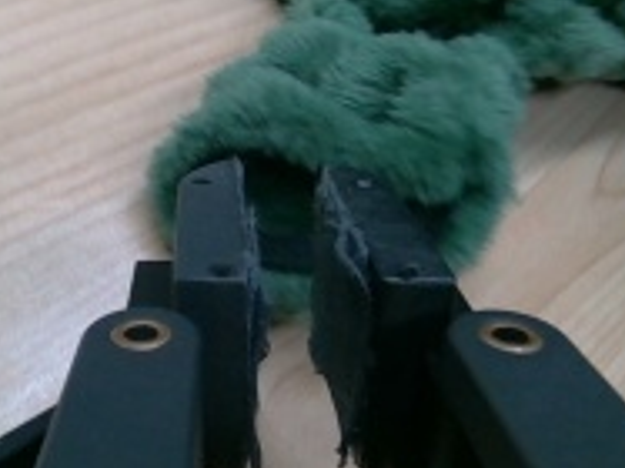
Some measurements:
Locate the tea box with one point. Not in view.
